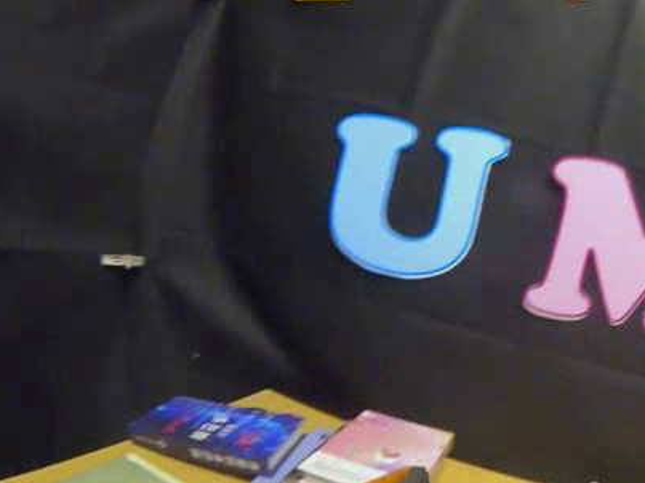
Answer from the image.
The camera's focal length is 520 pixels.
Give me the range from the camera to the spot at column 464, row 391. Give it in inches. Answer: 37.9 inches
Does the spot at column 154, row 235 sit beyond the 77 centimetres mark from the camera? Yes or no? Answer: yes
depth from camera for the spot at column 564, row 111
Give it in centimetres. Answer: 87.7 centimetres
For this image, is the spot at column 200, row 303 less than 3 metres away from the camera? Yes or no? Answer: yes
